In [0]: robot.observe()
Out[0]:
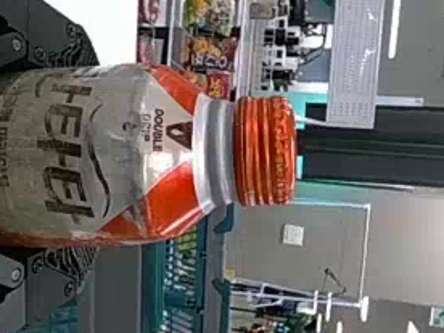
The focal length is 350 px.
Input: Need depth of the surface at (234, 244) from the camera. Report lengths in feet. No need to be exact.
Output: 8 ft
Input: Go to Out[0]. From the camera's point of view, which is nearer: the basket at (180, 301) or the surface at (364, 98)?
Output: the basket at (180, 301)
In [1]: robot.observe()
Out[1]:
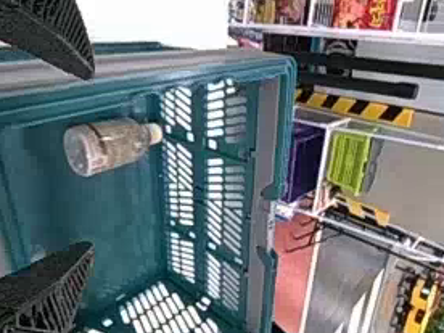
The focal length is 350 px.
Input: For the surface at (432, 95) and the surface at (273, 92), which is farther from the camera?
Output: the surface at (432, 95)
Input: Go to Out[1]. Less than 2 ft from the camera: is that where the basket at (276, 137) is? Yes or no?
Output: yes
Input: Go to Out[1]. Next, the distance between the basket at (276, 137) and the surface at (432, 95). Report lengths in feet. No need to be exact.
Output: 6 ft
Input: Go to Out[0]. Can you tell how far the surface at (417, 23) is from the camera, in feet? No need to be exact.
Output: 15 ft
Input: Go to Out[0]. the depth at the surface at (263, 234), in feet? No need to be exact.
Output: 8 ft
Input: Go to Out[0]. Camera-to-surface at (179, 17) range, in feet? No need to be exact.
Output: 5 ft
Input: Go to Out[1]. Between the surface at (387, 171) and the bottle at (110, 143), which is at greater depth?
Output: the surface at (387, 171)
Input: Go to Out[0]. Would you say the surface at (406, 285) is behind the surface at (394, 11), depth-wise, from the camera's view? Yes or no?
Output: no
